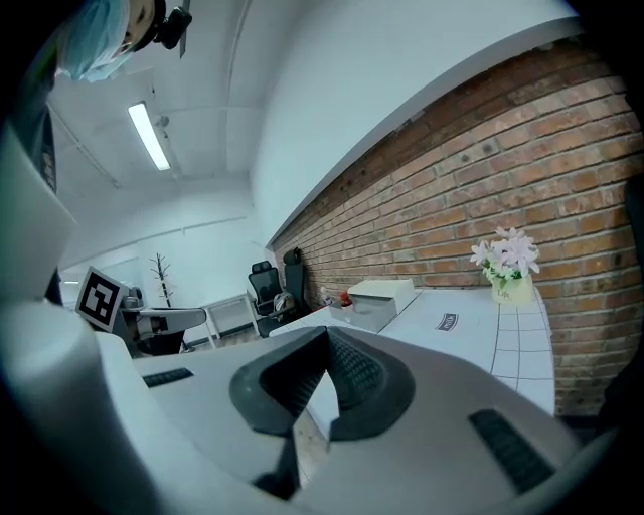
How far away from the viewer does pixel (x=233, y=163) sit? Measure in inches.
approx. 98.9 in
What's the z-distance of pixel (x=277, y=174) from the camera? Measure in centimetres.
approx. 139.0 cm
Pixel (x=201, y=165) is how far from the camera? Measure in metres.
approx. 2.225 m
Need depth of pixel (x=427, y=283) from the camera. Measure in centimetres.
approx. 58.2 cm
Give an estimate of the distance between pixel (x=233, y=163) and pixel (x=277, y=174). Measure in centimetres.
approx. 201.9 cm
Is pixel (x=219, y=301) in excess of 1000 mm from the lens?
yes
